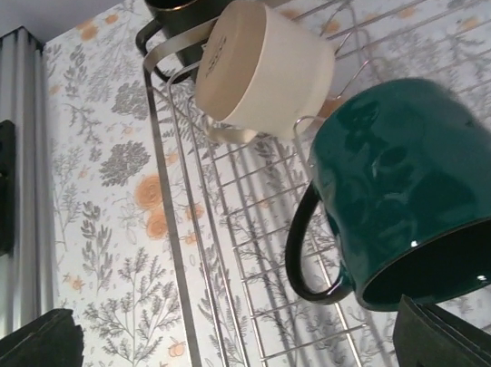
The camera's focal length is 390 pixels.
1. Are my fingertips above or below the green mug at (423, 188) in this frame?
below
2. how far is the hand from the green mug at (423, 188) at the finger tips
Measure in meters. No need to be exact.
0.10
